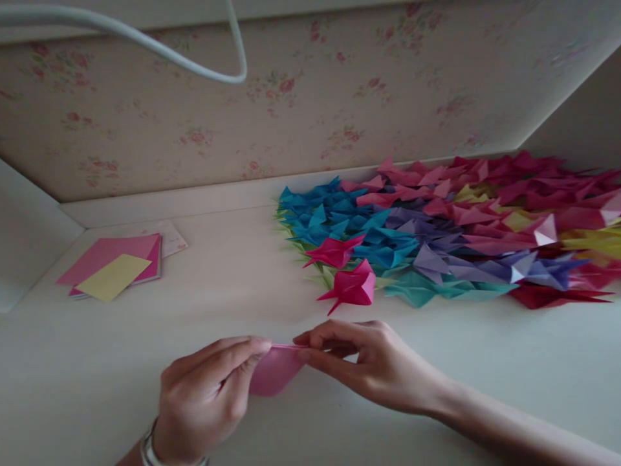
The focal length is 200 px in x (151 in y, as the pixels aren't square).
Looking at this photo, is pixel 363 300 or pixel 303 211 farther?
pixel 303 211

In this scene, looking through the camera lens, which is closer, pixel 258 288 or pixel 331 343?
pixel 331 343

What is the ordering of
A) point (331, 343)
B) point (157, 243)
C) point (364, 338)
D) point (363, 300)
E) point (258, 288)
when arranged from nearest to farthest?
1. point (364, 338)
2. point (331, 343)
3. point (363, 300)
4. point (258, 288)
5. point (157, 243)

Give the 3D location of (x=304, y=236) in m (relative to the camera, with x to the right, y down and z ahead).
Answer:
(-0.014, 0.007, 0.376)

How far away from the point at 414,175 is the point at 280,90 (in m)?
0.355

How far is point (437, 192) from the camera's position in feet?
1.505

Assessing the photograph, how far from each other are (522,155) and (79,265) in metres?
1.011

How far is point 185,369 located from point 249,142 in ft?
1.617

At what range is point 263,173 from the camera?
489 mm

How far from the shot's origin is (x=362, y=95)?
1.349 ft

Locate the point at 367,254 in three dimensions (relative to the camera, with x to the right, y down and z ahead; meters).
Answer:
(0.085, 0.044, 0.347)

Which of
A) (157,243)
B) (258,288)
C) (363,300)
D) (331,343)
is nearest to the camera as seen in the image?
(331,343)

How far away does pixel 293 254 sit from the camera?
0.399 m

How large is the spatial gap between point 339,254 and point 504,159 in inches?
19.63

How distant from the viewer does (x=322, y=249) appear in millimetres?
345

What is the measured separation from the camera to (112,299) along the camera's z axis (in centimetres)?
28.5

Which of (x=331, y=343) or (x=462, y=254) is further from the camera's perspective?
(x=462, y=254)

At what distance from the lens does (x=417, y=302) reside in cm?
33.7

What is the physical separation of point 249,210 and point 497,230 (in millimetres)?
466

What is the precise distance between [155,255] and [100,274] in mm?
109

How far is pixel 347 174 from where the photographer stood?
0.514 meters

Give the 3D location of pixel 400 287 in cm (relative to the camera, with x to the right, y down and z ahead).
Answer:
(12.7, 10.6, 33.4)

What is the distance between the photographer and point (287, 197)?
0.466m
